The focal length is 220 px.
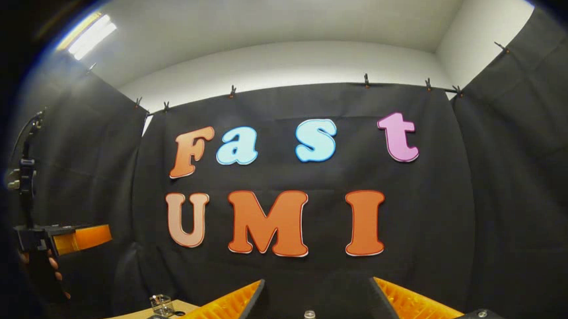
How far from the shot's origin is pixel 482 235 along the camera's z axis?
61.1 centimetres

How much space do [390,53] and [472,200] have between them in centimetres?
145.4

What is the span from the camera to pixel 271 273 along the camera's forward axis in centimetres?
78.1

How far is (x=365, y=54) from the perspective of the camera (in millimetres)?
1504

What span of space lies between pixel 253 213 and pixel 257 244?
5.92 inches

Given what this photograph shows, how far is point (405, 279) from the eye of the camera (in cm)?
64.9

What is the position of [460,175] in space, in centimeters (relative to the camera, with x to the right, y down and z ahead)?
(79.9, 3.4, 76.5)

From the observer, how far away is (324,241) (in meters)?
0.788

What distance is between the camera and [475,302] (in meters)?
0.456

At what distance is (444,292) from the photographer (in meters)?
0.572

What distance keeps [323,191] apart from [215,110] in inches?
30.35

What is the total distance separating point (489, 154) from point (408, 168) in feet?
1.477

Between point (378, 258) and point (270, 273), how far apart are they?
452 millimetres

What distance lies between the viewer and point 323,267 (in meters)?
0.746

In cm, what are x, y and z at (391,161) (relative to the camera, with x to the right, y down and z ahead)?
(45.4, -0.9, 85.5)

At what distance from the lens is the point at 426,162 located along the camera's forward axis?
82.0 cm

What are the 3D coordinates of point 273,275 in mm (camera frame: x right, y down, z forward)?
(-56, 534, 775)

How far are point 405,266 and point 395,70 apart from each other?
5.009 feet
